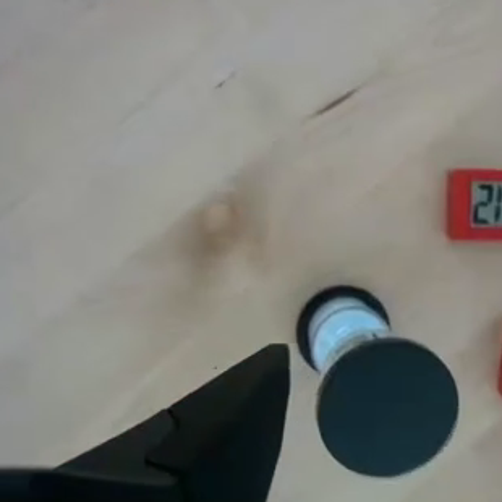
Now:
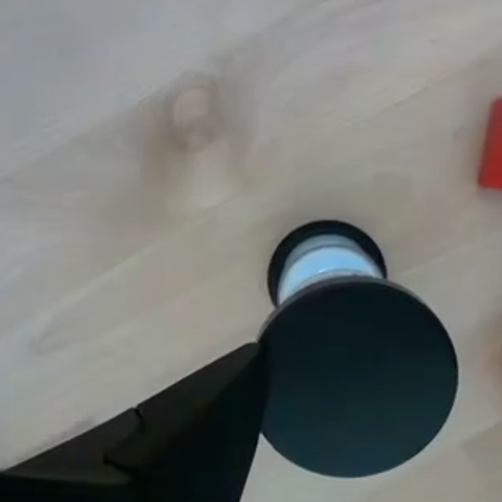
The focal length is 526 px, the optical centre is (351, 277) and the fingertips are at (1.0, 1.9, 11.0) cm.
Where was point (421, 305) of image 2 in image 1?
[425, 350]
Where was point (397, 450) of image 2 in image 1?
[419, 454]
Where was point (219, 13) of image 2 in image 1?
[228, 143]
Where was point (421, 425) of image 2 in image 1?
[434, 437]
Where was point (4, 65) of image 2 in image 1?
[73, 210]
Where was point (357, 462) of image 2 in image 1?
[390, 462]
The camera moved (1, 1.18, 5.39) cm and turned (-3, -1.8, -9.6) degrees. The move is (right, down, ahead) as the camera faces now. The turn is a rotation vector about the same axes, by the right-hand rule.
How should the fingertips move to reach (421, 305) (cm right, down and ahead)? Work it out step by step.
Same point in image 1: (425, 350)
Lens distortion: small
Without the rotation = (425, 350) rotated by (3, 1.8, 9.6) degrees = (430, 335)
Parallax in y = 335 − 305 = 30 px
Pixels from centre = 335 − 277 = 58 px
Depth = (focal length × move down − pixels from centre × move ahead) / parallax = (526 × 1.18 − 58 × 5.39) / 30 = (620.68 − 312.62) / 30 = 308.06 / 30 = 10.3 cm
Right of the camera = (x − centre x) × depth / focal length = (421 − 351) × 10.3 / 526 = 1.4 cm
Down from the camera = (y − centre y) × depth / focal length = (305 − 277) × 10.3 / 526 = 0.5 cm
From the fingertips = (right, down, depth) − fingertips = (1.4, 0.5, 10.3) − (1.0, 1.9, 11.0) = (0.4, -1.4, -0.7) cm
Would the fingertips close on that exact spot? maybe
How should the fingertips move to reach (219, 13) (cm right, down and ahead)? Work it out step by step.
Same point in image 1: (228, 143)
Lens distortion: small
Without the rotation = (228, 143) rotated by (3, 1.8, 9.6) degrees = (270, 97)
Parallax in y = 97 − 13 = 84 px
Pixels from centre = 97 − 277 = -180 px
Depth = (focal length × move down − pixels from centre × move ahead) / parallax = (526 × 1.18 − (-180) × 5.39) / 84 = (620.68 − (-970.2)) / 84 = 1590.88 / 84 = 18.9 cm
Right of the camera = (x − centre x) × depth / focal length = (219 − 351) × 18.9 / 526 = -4.7 cm
Down from the camera = (y − centre y) × depth / focal length = (13 − 277) × 18.9 / 526 = -9.5 cm
From the fingertips = (right, down, depth) − fingertips = (-4.7, -9.5, 18.9) − (1.0, 1.9, 11.0) = (-5.7, -11.4, 7.9) cm
Would the fingertips close on that exact spot? no
